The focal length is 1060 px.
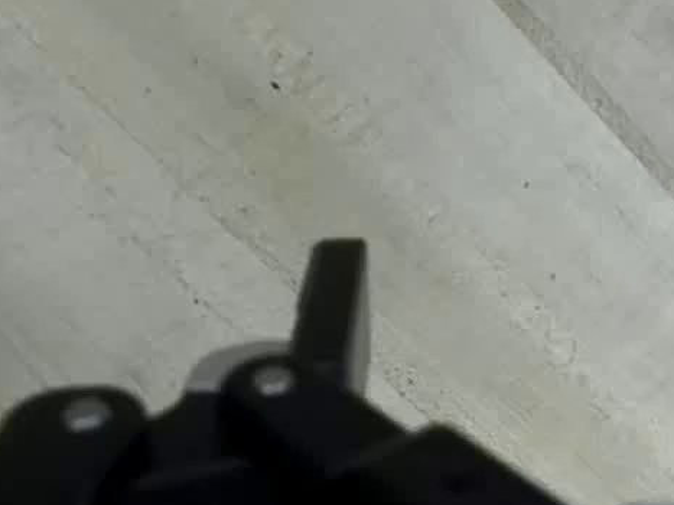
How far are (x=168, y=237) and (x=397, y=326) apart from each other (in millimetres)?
66

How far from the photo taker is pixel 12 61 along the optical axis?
272mm

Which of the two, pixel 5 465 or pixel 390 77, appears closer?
pixel 5 465

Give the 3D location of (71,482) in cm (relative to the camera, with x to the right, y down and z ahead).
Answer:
(-2.4, 2.1, 10.1)

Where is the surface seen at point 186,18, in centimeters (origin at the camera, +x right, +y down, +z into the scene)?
(-3.8, -6.0, 27.1)

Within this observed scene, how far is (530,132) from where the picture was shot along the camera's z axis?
281 millimetres

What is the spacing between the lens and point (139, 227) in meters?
0.28

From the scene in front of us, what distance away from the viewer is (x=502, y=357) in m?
0.29

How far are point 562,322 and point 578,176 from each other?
4.2 cm

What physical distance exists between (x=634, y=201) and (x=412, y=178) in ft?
0.20

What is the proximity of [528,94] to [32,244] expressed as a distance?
135 millimetres

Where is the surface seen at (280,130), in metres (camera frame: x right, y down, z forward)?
(-0.014, -0.032, 0.279)

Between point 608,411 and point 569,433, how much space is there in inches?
0.50

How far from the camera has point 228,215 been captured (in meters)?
0.28

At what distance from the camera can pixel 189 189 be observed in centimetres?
28.1

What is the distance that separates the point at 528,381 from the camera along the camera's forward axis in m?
0.30

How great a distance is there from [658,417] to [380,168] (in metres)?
0.11

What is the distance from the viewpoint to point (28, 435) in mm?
108

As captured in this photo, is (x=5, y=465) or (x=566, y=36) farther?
(x=566, y=36)

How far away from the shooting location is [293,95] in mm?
277
